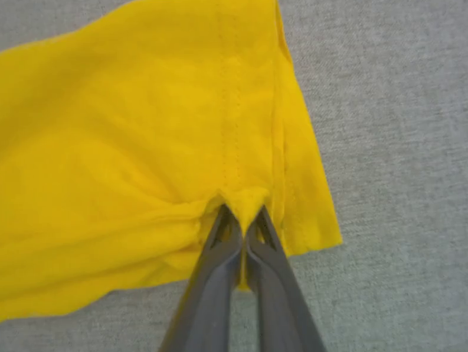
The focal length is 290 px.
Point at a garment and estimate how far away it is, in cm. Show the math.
Location: (119, 160)
Edges: (29, 43), (96, 299)
Apparent size = sqrt((96 - 29)**2 + (299 - 43)**2) = 265 px
Real size ~ 11.1 cm
Depth = focal length * real size / apparent size = 290 * 11.1 / 265 = 12.1 cm
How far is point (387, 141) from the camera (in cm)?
10.4
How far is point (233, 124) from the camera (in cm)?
11.0
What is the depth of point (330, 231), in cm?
10.1
